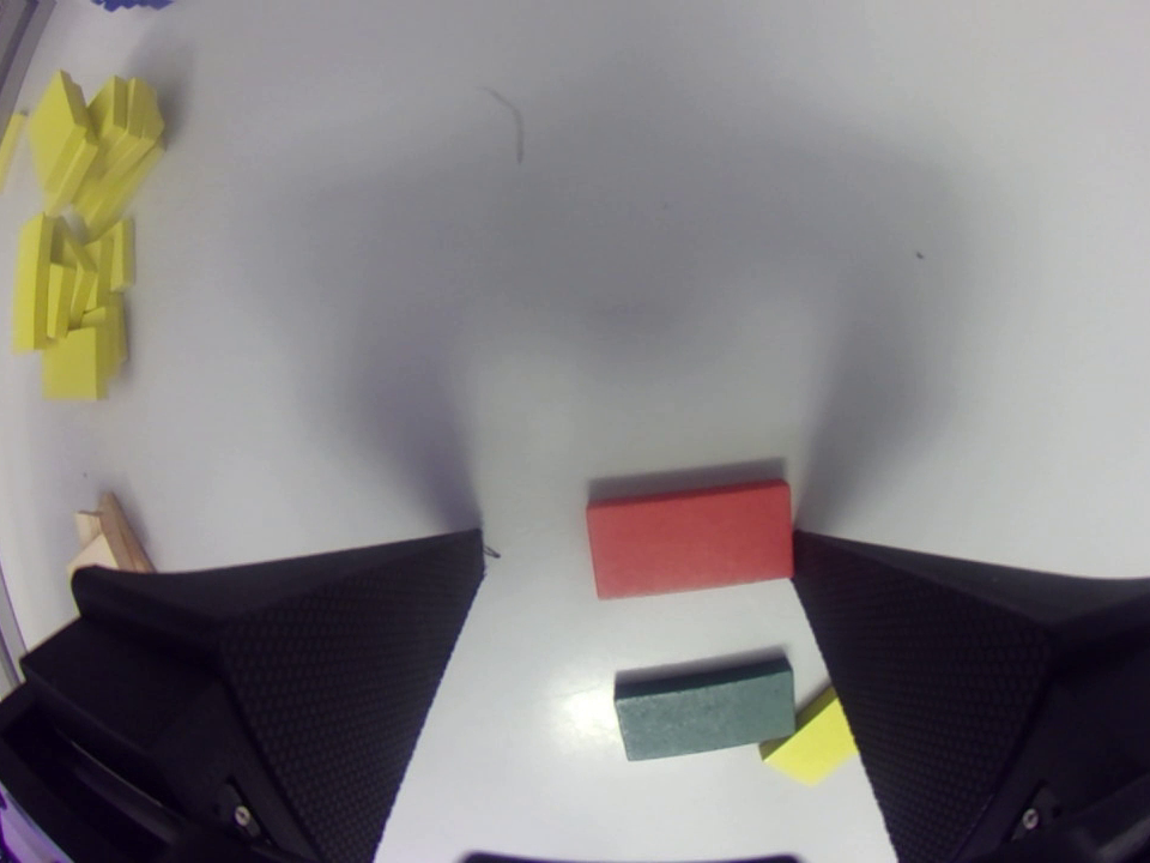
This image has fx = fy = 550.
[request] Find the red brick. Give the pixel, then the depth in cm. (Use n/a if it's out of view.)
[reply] (691, 537), 10.5cm
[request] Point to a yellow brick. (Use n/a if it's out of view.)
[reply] (812, 740)
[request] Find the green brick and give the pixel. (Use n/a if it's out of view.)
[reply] (703, 708)
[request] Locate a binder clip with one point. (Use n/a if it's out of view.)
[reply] n/a
